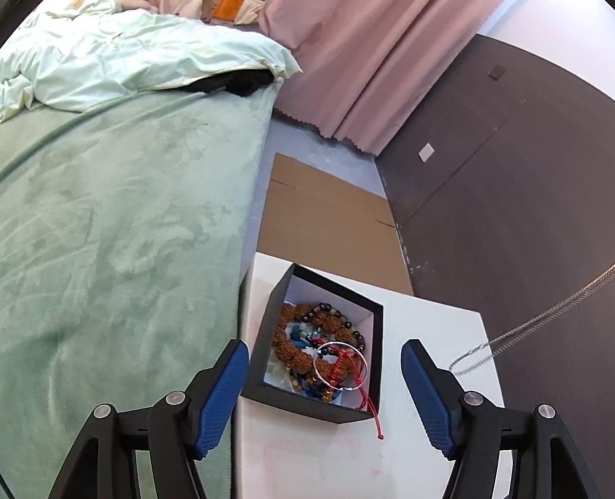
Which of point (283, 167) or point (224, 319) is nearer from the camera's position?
point (224, 319)

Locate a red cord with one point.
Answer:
[368, 402]

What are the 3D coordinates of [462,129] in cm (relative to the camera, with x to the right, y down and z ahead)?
(71.5, -58.4, 105.5)

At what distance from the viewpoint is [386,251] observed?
1.192 m

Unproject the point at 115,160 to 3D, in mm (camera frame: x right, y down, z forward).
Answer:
(-259, -126, 289)

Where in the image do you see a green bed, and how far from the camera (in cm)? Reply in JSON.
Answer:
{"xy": [99, 229], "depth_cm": 22.7}

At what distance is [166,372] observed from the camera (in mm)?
188

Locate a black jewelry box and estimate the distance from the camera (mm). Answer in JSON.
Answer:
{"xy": [377, 340], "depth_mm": 240}

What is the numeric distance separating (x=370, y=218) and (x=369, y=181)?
34.6 centimetres

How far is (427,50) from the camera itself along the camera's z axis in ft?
3.592

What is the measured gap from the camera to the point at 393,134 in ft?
5.058

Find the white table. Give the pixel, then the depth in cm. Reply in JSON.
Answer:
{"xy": [321, 473], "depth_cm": 18.3}

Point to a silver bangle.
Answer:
[341,367]

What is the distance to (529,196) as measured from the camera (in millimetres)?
687

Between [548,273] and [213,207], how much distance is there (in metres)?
0.861

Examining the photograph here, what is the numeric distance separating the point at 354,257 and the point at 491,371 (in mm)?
744

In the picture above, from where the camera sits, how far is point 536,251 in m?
0.625

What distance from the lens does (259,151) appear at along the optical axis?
0.467m

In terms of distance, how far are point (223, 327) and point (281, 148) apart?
124.6 centimetres

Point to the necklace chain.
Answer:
(579, 296)

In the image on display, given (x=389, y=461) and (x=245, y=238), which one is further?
(x=245, y=238)

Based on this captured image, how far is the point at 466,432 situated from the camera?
0.177 feet
